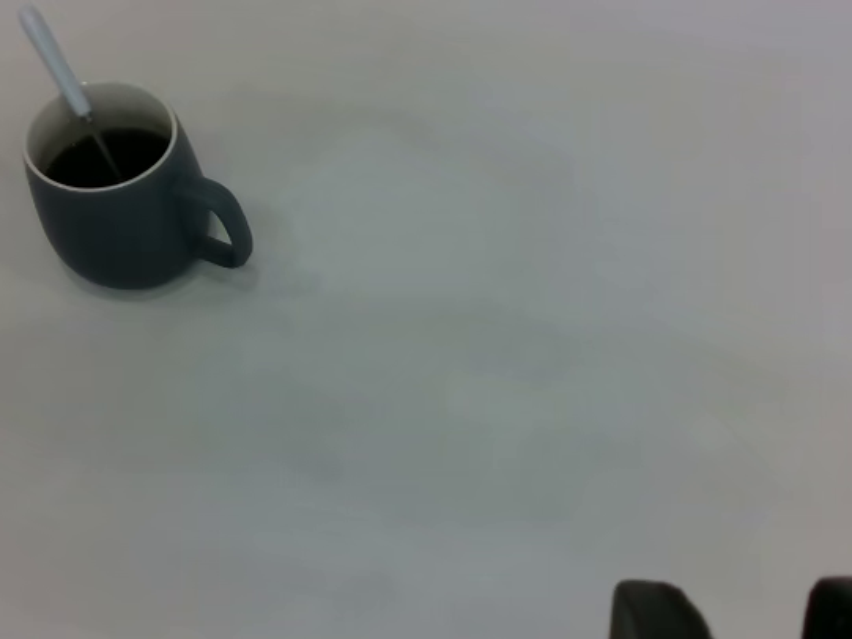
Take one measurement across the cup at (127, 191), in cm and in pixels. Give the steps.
Physical size ≈ 9.2 cm
Endpoints: (44, 231), (195, 160)
Apparent size = √((195 − 44)² + (231 − 160)²) = 167 px
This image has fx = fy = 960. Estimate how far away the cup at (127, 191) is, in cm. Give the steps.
Depth = focal length × physical size / apparent size = 960 × 9.2 / 167 = 52.9 cm
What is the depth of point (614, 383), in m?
0.545
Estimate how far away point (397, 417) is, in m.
0.531
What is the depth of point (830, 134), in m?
0.646
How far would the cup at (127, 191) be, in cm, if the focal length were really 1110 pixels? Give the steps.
Depth = focal length × physical size / apparent size = 1110 × 9.2 / 167 = 61.1 cm
